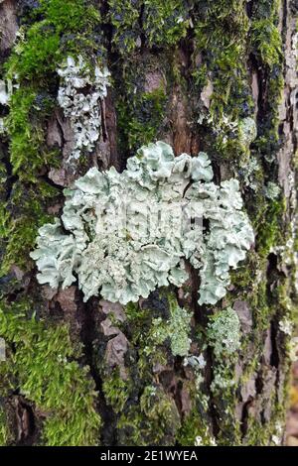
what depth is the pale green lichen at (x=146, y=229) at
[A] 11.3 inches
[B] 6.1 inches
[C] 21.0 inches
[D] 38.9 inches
A
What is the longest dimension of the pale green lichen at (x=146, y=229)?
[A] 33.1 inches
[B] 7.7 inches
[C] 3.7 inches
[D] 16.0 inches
C
